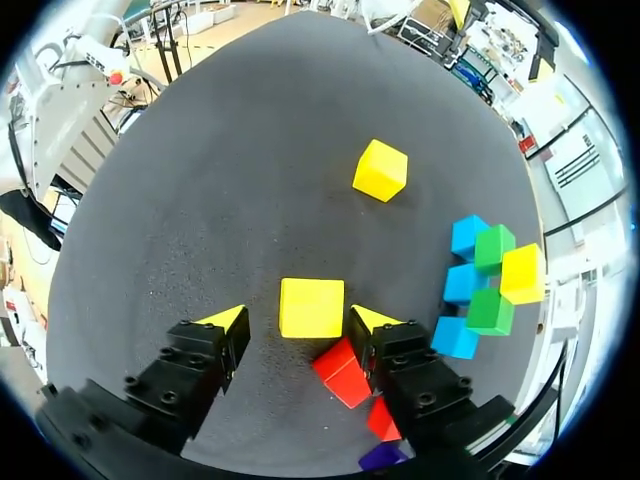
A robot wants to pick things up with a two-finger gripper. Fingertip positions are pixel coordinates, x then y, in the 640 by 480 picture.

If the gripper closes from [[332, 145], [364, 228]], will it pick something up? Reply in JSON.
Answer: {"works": false, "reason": "slips"}

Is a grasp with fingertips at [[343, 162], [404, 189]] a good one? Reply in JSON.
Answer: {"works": true}

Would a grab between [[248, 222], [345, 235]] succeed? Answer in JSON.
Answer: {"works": false, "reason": "misses"}

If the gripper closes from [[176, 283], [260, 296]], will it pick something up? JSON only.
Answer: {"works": false, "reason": "misses"}

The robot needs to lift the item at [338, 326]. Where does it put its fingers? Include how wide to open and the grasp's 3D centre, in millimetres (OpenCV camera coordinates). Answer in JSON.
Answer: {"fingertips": [[259, 304], [347, 306]], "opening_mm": 52, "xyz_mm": [-1, 42, 116]}

